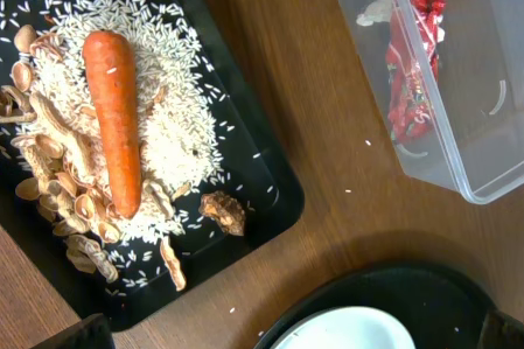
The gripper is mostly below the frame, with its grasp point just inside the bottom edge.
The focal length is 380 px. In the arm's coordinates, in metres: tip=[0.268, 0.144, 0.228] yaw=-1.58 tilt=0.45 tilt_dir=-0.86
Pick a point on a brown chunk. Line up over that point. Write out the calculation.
Brown chunk: pixel (222, 209)
Going straight down, the gripper lands at: (200, 195)
Error right in the picture ≈ 0.015 m
Error up in the picture ≈ -0.010 m
Picture right, in the arm's axes = (cos(yaw), sin(yaw)) = (cos(-1.58), sin(-1.58)) = (-0.009, -1.000)
Picture up, in the arm's axes = (-sin(yaw), cos(yaw)) = (1.000, -0.009)
Move = error right · picture right + error up · picture up = 0.015 · (-0.009, -1.000) + (-0.010) · (1.000, -0.009) = (-0.010, -0.015) m
Goal = tip + move = (0.268, 0.144) + (-0.010, -0.015) = (0.258, 0.129) m
Distance to move = √((-0.010)² + (-0.015)²) = 0.018 m
Already lined up (within 0.02 m)? 0.018 < 0.02, so yes
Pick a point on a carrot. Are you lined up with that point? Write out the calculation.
Carrot: pixel (107, 50)
Going straight down, the gripper lands at: (200, 195)
Error right in the picture ≈ -0.060 m
Error up in the picture ≈ 0.103 m
Picture right, in the arm's axes = (cos(yaw), sin(yaw)) = (cos(-1.58), sin(-1.58)) = (-0.009, -1.000)
Picture up, in the arm's axes = (-sin(yaw), cos(yaw)) = (1.000, -0.009)
Move = error right · picture right + error up · picture up = -0.060 · (-0.009, -1.000) + 0.103 · (1.000, -0.009) = (0.104, 0.059) m
Goal = tip + move = (0.268, 0.144) + (0.104, 0.059) = (0.372, 0.203) m
Distance to move = √(0.104² + 0.059²) = 0.120 m
Lined up (within 0.02 m)? 0.120 ≥ 0.02, so no
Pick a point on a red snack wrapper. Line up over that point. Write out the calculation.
Red snack wrapper: pixel (409, 116)
Going straight down, the gripper lands at: (200, 195)
Error right in the picture ≈ 0.165 m
Error up in the picture ≈ 0.067 m
Picture right, in the arm's axes = (cos(yaw), sin(yaw)) = (cos(-1.58), sin(-1.58)) = (-0.009, -1.000)
Picture up, in the arm's axes = (-sin(yaw), cos(yaw)) = (1.000, -0.009)
Move = error right · picture right + error up · picture up = 0.165 · (-0.009, -1.000) + 0.067 · (1.000, -0.009) = (0.066, -0.166) m
Goal = tip + move = (0.268, 0.144) + (0.066, -0.166) = (0.334, -0.022) m
Distance to move = √(0.066² + (-0.166)²) = 0.179 m
Already lined up (within 0.02 m)? 0.179 ≥ 0.02, so no
